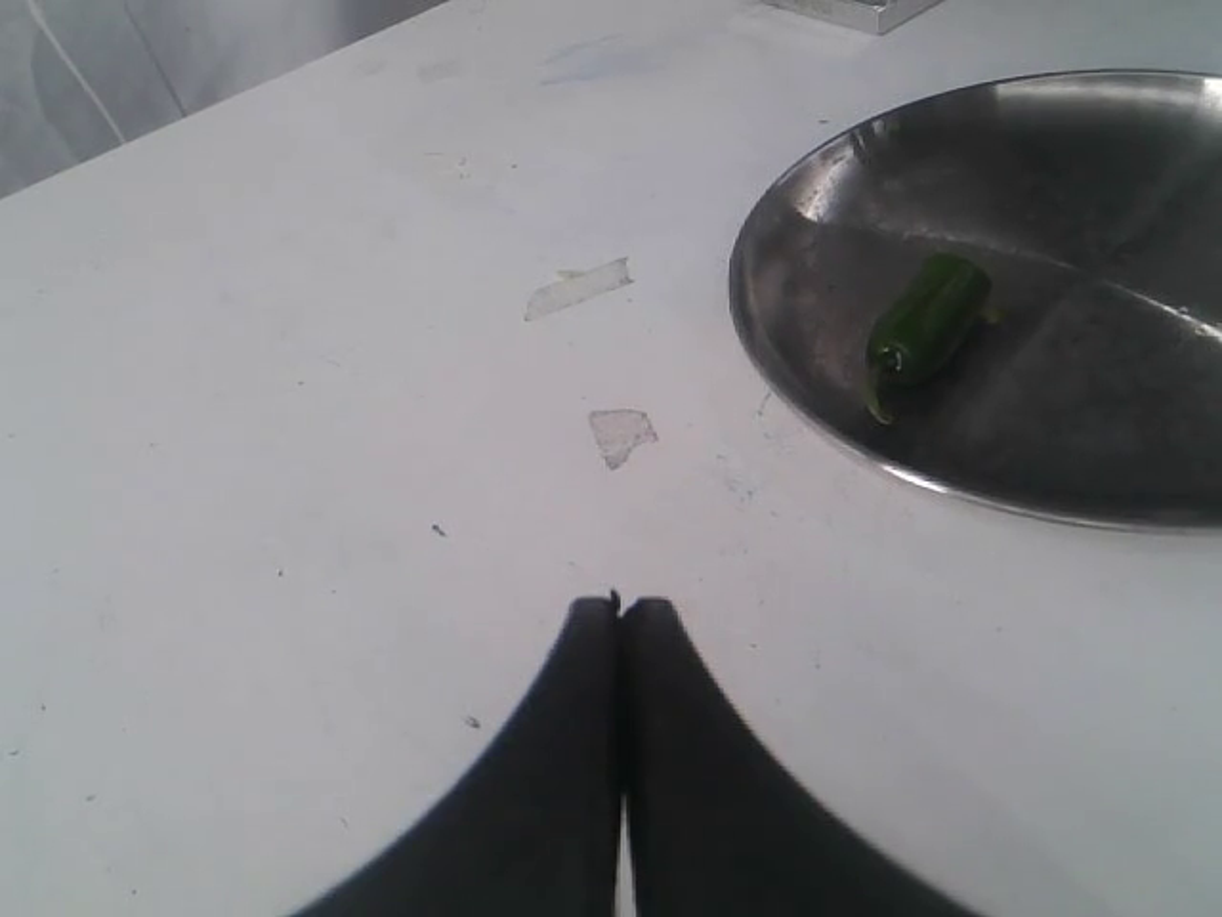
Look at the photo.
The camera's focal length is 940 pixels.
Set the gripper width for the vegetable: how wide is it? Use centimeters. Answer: roughly 2.5 centimeters
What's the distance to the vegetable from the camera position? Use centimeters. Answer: roughly 30.6 centimeters
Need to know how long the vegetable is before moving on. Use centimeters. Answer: roughly 5.9 centimeters
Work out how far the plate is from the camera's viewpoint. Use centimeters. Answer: roughly 32.8 centimeters
